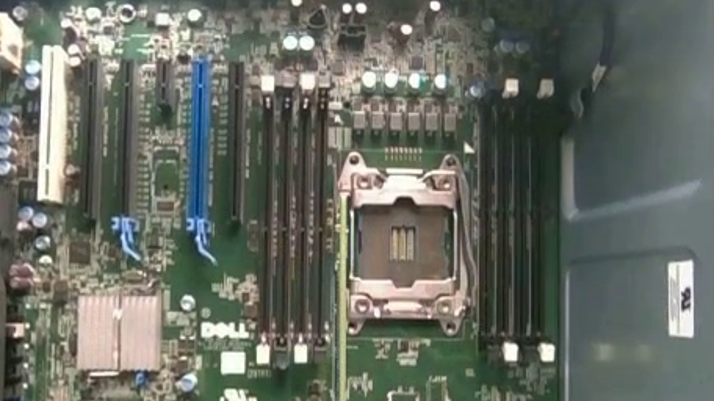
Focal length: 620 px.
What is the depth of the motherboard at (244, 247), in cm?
35.5
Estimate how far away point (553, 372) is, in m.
0.354
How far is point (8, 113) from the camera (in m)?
0.344
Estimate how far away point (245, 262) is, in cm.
35.2
